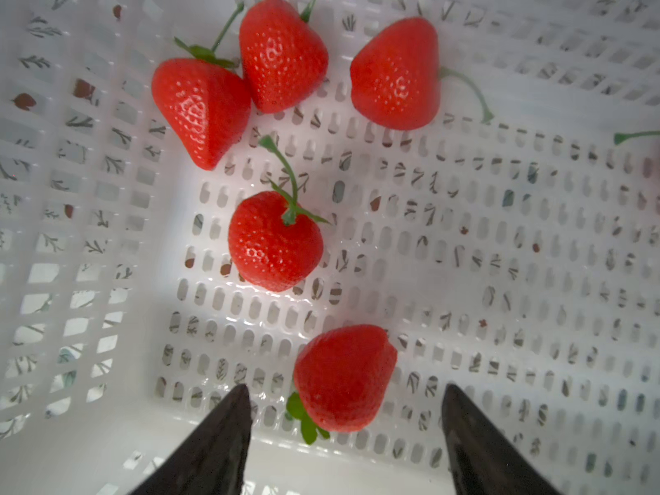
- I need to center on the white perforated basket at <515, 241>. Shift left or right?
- Should be right.
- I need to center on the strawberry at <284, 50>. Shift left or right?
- Should be left.
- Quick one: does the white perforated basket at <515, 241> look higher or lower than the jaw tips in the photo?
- In the photo, the white perforated basket at <515, 241> appears higher than the jaw tips.
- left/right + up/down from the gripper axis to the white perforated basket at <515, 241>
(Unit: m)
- Go 0.082 m right and 0.026 m up.
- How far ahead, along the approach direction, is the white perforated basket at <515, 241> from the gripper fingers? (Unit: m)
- The white perforated basket at <515, 241>: 0.064 m.
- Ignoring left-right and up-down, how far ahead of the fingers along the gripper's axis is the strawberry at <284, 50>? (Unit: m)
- I'd say 0.069 m.
